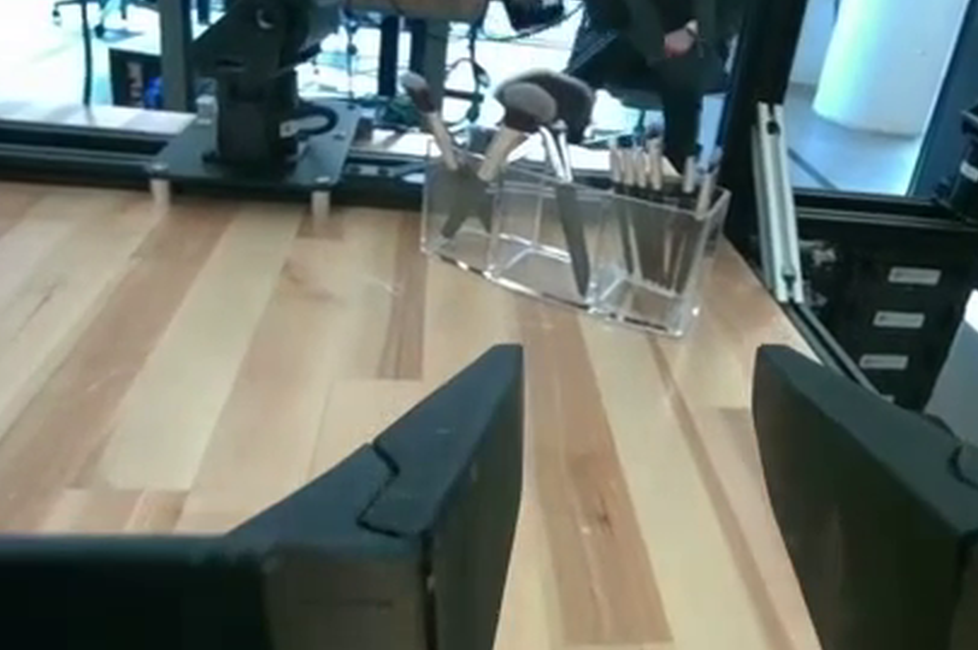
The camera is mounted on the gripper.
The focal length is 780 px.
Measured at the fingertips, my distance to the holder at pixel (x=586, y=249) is 37.1 centimetres.
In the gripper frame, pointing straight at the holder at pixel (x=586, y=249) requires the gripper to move down.
